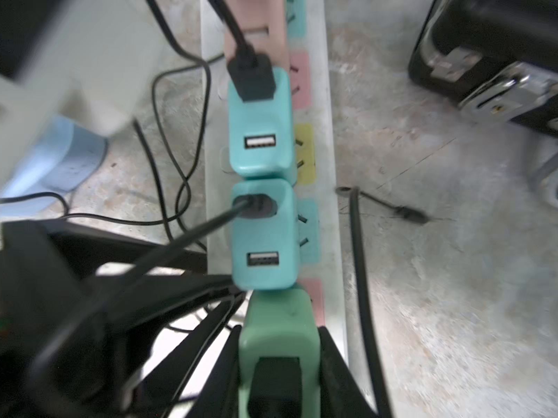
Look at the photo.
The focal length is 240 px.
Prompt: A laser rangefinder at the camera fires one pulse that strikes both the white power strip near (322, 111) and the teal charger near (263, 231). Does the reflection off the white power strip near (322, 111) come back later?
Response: yes

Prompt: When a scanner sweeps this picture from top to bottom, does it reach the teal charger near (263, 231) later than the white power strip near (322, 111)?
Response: yes

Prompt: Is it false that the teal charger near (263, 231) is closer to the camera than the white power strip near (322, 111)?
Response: no

